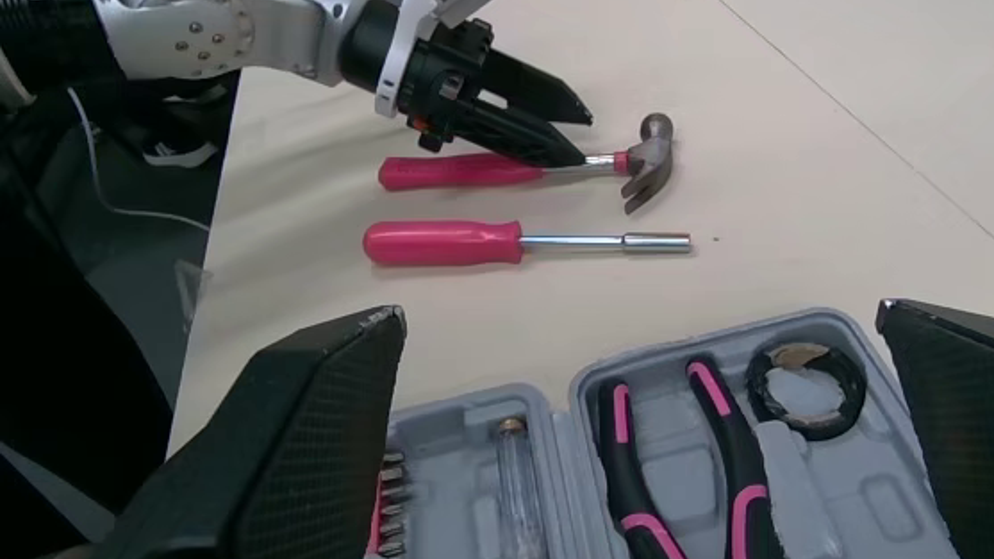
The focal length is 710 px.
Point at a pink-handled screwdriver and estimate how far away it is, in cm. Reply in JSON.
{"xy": [395, 243], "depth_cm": 36.7}
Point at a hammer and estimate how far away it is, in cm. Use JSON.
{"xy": [648, 159], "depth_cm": 38.9}
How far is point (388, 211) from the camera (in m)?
0.417
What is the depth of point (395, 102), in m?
0.374
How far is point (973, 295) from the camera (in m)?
0.306
